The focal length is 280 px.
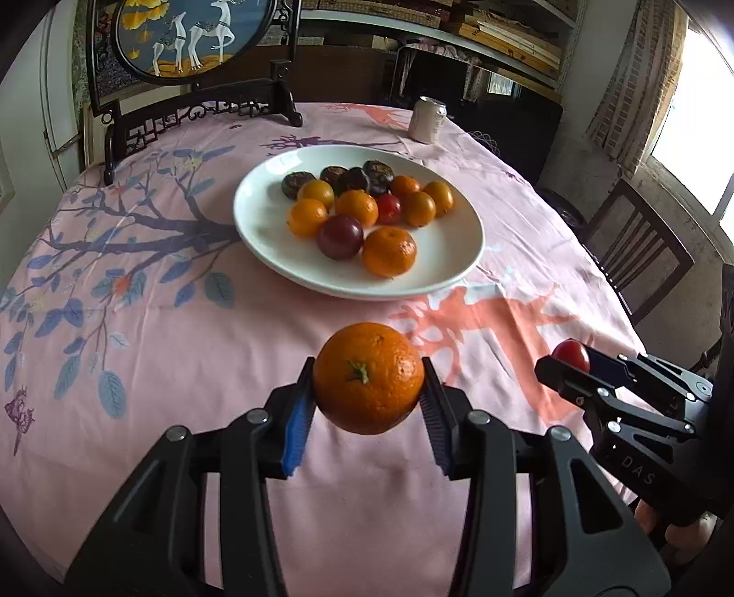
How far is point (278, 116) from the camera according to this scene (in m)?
0.492

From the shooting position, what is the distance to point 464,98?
99.0 cm

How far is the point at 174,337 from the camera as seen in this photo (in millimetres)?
177

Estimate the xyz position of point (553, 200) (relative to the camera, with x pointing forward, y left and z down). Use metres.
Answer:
(1.188, -0.977, -0.474)

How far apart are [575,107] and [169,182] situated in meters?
1.810

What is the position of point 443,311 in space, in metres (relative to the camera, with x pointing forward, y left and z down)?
(0.238, -0.066, 0.017)

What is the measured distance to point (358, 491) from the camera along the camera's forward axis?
0.139 metres

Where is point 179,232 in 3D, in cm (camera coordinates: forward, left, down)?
(24.3, 19.6, -6.1)

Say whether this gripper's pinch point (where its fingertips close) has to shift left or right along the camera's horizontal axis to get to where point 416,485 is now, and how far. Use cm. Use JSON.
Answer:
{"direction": "right", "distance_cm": 3.1}

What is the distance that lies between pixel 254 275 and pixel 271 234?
0.045 metres

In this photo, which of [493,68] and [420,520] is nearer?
[420,520]

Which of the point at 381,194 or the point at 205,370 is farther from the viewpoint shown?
the point at 381,194

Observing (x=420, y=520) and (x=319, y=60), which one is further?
(x=319, y=60)

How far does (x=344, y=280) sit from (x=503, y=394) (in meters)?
0.159

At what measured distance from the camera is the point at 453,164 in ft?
1.392

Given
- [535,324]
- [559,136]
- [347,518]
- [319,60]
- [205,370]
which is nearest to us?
[347,518]

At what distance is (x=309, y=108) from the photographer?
549mm

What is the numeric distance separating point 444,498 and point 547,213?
443mm

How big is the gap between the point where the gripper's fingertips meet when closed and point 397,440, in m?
0.073

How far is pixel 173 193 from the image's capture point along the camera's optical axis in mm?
284

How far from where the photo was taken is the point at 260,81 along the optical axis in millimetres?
404

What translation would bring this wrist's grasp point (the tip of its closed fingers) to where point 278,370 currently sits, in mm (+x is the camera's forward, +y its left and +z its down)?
(51, 60, 19)

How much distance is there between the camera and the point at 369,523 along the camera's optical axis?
125 mm

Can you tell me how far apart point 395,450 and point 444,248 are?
7.86 inches

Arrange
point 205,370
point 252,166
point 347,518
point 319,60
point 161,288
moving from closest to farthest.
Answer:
point 347,518 < point 205,370 < point 161,288 < point 252,166 < point 319,60

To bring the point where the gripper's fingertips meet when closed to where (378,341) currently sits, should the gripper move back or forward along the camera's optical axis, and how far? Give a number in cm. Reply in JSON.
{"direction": "back", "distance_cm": 2.9}

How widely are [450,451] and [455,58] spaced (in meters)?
1.481
